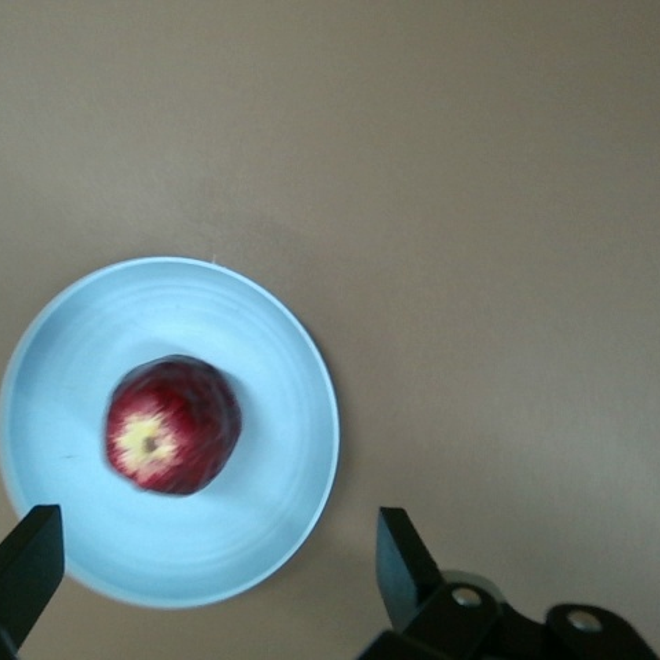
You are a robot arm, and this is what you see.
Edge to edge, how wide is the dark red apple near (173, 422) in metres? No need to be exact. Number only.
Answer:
0.06
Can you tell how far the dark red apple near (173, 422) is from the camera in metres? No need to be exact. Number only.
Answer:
0.24
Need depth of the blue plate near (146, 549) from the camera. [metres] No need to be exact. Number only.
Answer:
0.32
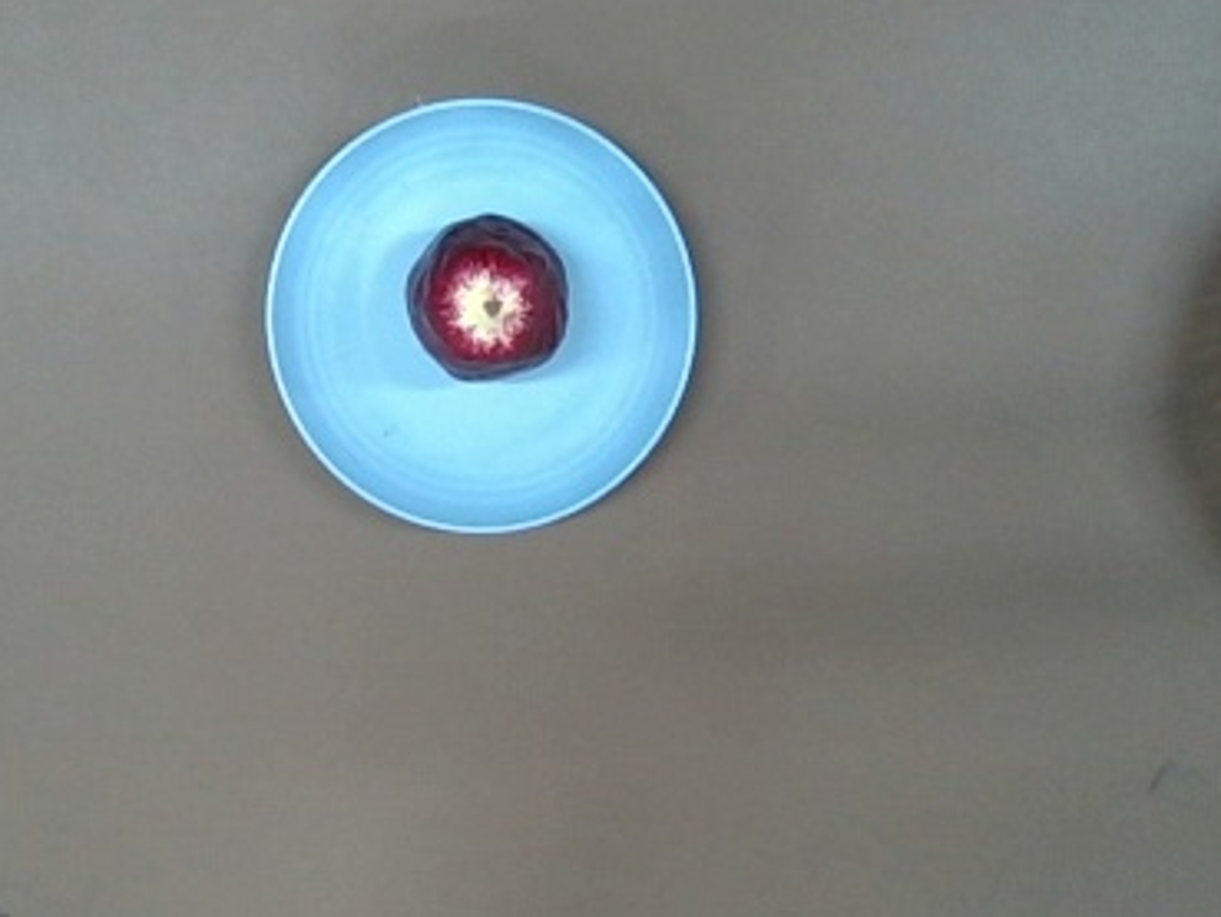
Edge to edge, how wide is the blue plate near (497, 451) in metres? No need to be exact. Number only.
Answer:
0.20
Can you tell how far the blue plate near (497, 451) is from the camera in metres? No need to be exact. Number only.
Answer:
0.62
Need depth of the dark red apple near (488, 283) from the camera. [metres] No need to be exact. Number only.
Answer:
0.53
